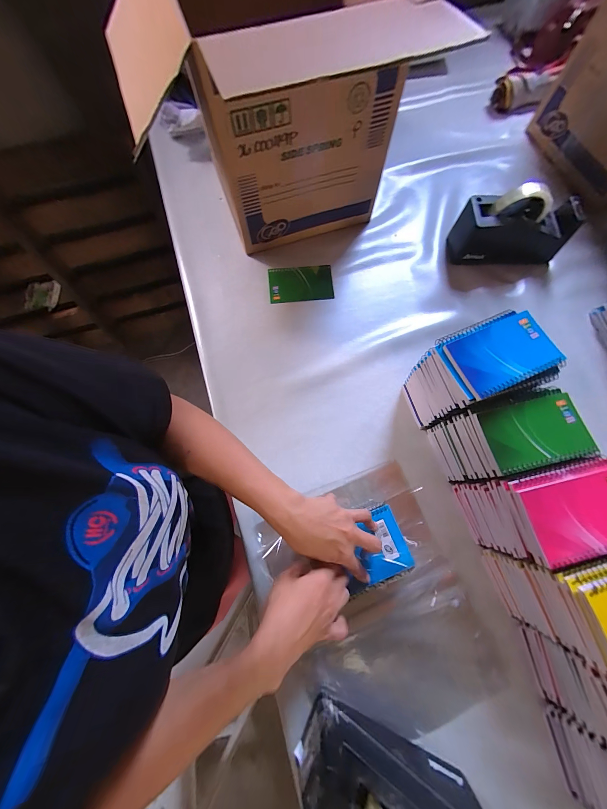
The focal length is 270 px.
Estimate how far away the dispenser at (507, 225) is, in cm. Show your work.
Edge pixels: (454, 222), (583, 222)
Actual size ≈ 24.5 cm
Size in the image = 583 - 454 = 129 px
Distance = focal length * actual size / size in the image = 270 * 24.5 / 129 = 51.3 cm
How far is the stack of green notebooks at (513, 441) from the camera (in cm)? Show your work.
Edge pixels: (436, 455), (582, 418)
Actual size ≈ 22.5 cm
Size in the image = sqrt((582 - 436)^2 + (455 - 418)^2) = 151 px
Distance = focal length * actual size / size in the image = 270 * 22.5 / 151 = 40.2 cm
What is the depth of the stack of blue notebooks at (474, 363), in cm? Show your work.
Edge pixels: (405, 394), (549, 338)
Actual size ≈ 24.1 cm
Size in the image = sqrt((549 - 405)^2 + (394 - 338)^2) = 155 px
Distance = focal length * actual size / size in the image = 270 * 24.1 / 155 = 42.0 cm
